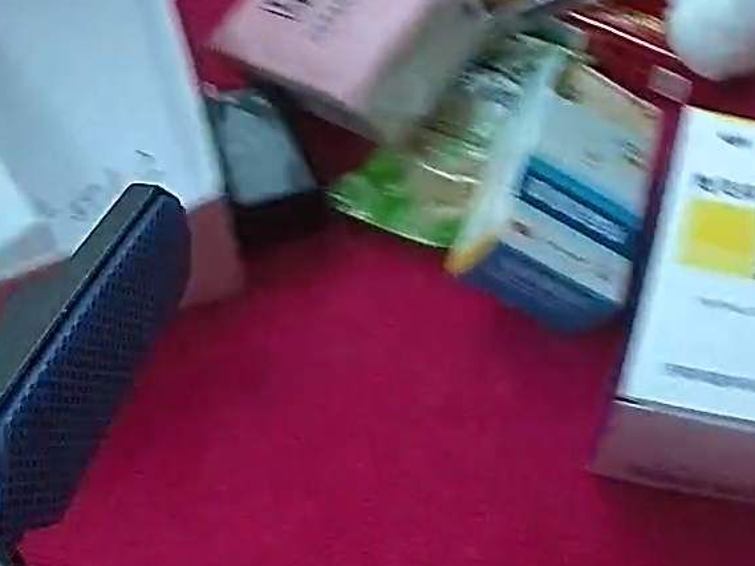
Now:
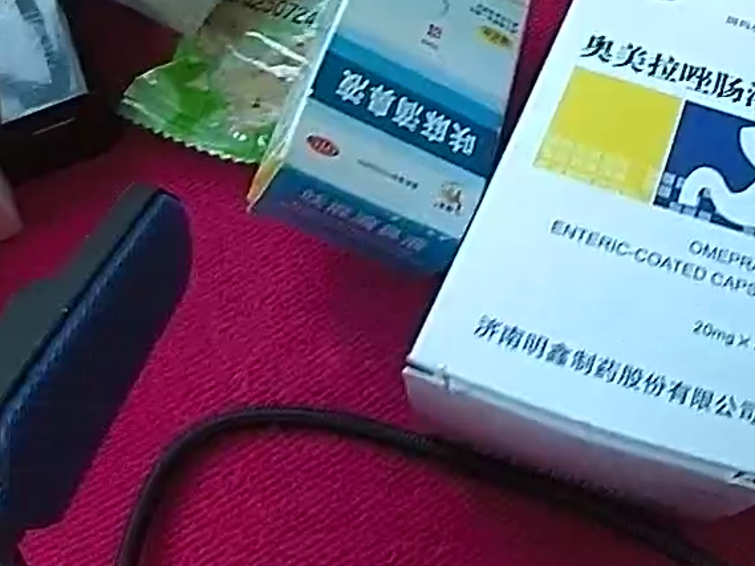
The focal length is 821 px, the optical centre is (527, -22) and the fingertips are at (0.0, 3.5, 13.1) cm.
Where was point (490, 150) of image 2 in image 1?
[636, 243]
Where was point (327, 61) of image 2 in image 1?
[522, 172]
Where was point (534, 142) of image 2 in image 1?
[672, 243]
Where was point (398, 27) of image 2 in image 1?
[568, 151]
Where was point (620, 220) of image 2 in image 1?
[737, 292]
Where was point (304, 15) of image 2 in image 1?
[476, 138]
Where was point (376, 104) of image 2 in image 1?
[556, 203]
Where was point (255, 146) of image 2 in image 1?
[443, 234]
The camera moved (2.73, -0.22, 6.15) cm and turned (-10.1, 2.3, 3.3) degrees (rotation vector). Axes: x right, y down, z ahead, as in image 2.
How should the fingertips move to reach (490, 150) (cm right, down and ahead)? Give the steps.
Same point in image 1: (636, 243)
Lens distortion: small
With the camera's turn undone = (636, 243) rotated by (10.1, -2.3, -3.3) degrees = (609, 84)
Disparity in x = 609 - 490 = 119 px
Pixels from centre = 609 - 527 = 82 px
Depth = (focal length * move right - pixels from centre * move ahead) / disparity = (821 * 2.73 - 82 * 6.15) / 119 = (2241.33 - 504.3) / 119 = 1737.03 / 119 = 14.6 cm
Right of the camera = (x - centre x) * depth / focal length = (490 - 527) * 14.6 / 821 = -0.7 cm
Down from the camera = (y - centre y) * depth / focal length = (150 - (-22)) * 14.6 / 821 = 3.1 cm
Offset = (right, down, depth) - fingertips = (-0.7, 3.1, 14.6) - (0.0, 3.5, 13.1) = (-0.7, -0.4, 1.5) cm
Between the fingers? no
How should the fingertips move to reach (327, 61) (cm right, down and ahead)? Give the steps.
Same point in image 1: (522, 172)
Lens distortion: small
With the camera's turn undone = (522, 172) rotated by (10.1, -2.3, -3.3) degrees = (496, 25)
Disparity in x = 496 - 327 = 169 px
Pixels from centre = 496 - 527 = -31 px
Depth = (focal length * move right - pixels from centre * move ahead) / disparity = (821 * 2.73 - (-31) * 6.15) / 169 = (2241.33 - (-190.65)) / 169 = 2431.98 / 169 = 14.4 cm
Right of the camera = (x - centre x) * depth / focal length = (327 - 527) * 14.4 / 821 = -3.5 cm
Down from the camera = (y - centre y) * depth / focal length = (61 - (-22)) * 14.4 / 821 = 1.5 cm
Offset = (right, down, depth) - fingertips = (-3.5, 1.5, 14.4) - (0.0, 3.5, 13.1) = (-3.5, -2.0, 1.3) cm
Between the fingers? no
